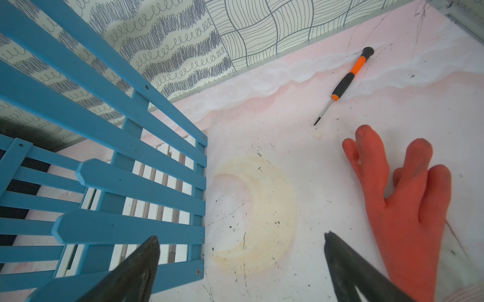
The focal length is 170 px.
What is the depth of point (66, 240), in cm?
11.2
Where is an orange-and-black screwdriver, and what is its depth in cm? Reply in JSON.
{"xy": [340, 89], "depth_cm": 25.2}
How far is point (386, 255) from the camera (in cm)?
15.8
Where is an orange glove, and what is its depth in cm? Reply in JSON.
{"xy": [407, 218], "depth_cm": 15.4}
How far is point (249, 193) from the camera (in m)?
0.250
